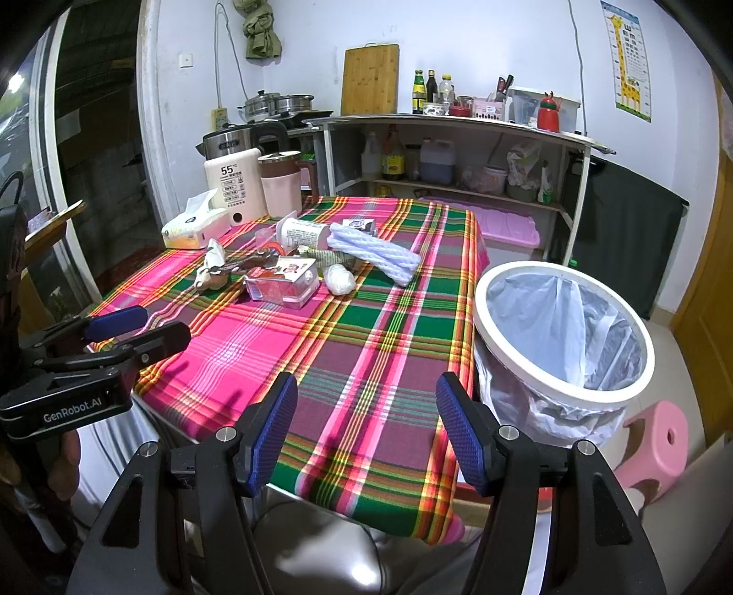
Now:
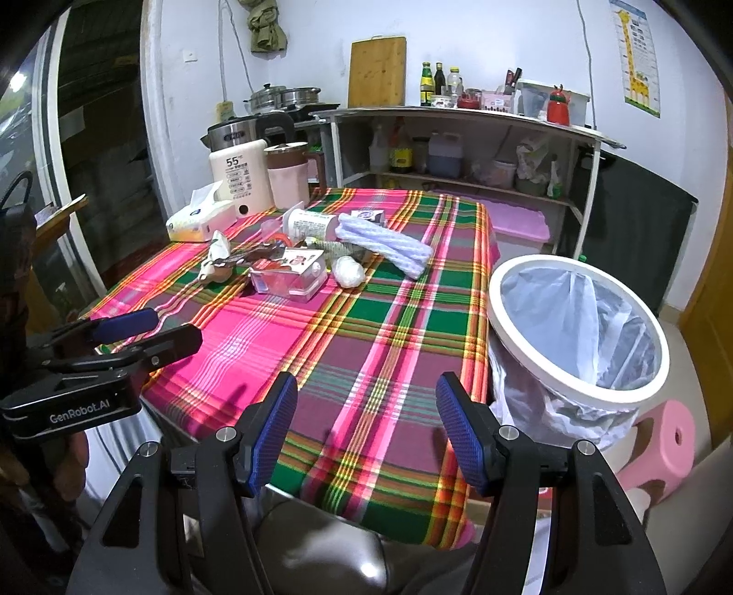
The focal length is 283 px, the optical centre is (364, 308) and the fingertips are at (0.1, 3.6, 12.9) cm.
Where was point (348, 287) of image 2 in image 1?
[339, 294]
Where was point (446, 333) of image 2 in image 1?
[433, 338]
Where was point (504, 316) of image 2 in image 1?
[489, 321]
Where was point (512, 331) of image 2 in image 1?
[497, 336]
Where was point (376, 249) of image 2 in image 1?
[366, 258]
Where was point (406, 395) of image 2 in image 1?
[394, 397]
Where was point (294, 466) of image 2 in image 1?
[292, 464]
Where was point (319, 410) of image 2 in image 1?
[313, 411]
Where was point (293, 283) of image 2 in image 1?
[287, 290]
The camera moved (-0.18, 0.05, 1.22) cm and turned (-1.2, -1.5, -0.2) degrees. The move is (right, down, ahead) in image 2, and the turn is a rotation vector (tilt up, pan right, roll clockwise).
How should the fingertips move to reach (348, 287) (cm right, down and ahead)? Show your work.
In image 1: (339, 294)
Lens distortion: small
Corrected for the turn = (339, 294) rotated by (1.2, 1.5, 0.2) degrees = (346, 288)
Parallax in x = 346 - 348 = -2 px, too small to triangulate
Depth ≈ 29.4 cm
Right of the camera = (x - centre x) · depth / focal length = (348 - 364) · 29.4 / 283 = -1.7 cm
Down from the camera = (y - centre y) · depth / focal length = (287 - 308) · 29.4 / 283 = -2.2 cm
Offset = (right, down, depth) - fingertips = (-1.7, -2.2, 29.4) - (0.1, 3.6, 12.9) = (-1.8, -5.8, 16.5) cm
Is that point where the fingertips would close? no
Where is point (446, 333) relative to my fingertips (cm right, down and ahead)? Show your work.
In image 1: (433, 338)
Lens distortion: small
Corrected for the turn = (433, 338) rotated by (1.2, 1.5, 0.2) degrees = (441, 332)
Parallax in x = 441 - 446 = -5 px, too small to triangulate
Depth ≈ 24.0 cm
Right of the camera ≈ 7.2 cm
Down from the camera ≈ 2.2 cm
Offset = (right, down, depth) - fingertips = (7.2, 2.2, 24.0) - (0.1, 3.6, 12.9) = (7.1, -1.4, 11.1) cm
Is that point where the fingertips would close? no
